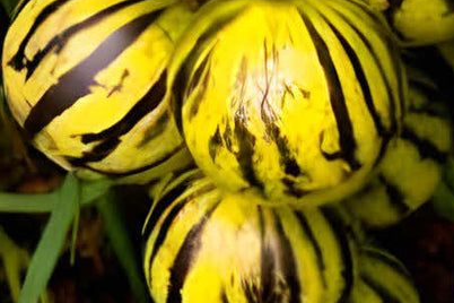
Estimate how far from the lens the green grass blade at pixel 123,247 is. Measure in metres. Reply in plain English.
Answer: The green grass blade at pixel 123,247 sits 0.449 meters from the camera.
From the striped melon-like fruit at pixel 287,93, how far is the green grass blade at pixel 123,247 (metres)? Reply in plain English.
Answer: From the striped melon-like fruit at pixel 287,93 to the green grass blade at pixel 123,247 it is 0.126 meters.
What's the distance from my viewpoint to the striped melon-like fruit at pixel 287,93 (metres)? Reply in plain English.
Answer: From the lens, the striped melon-like fruit at pixel 287,93 is about 0.341 meters away.
